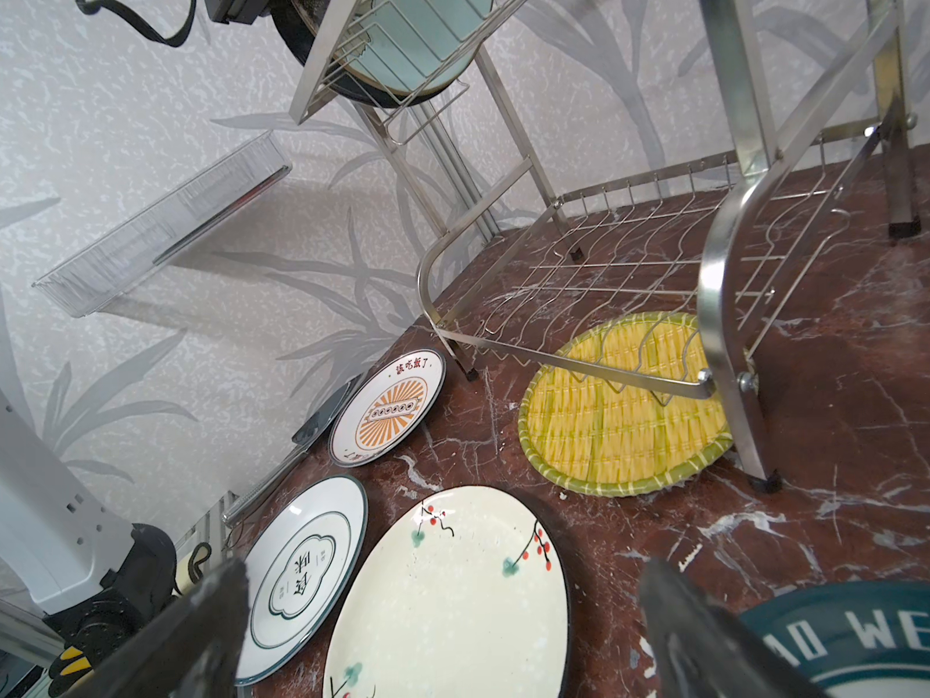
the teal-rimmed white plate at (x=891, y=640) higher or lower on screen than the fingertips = Lower.
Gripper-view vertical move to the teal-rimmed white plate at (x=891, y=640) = Down.
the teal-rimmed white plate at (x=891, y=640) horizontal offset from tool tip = 18.3 centimeters to the right.
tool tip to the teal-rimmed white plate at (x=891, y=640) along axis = 2.8 centimeters.
